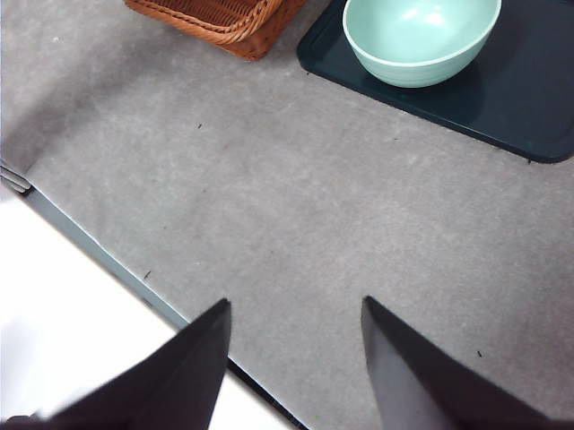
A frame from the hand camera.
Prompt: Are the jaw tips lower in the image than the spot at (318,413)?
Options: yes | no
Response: no

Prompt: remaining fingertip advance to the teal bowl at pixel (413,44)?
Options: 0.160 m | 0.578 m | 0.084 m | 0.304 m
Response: 0.304 m

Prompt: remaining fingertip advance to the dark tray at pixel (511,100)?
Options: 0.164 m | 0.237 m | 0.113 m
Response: 0.237 m

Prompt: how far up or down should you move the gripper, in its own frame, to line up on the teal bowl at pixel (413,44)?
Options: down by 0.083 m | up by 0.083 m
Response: up by 0.083 m

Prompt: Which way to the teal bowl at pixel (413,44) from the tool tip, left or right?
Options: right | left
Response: right

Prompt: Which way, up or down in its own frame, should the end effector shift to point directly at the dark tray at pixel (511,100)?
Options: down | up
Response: up

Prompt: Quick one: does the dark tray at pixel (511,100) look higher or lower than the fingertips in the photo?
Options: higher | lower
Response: higher

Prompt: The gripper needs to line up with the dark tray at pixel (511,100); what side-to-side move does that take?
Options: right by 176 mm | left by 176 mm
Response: right by 176 mm

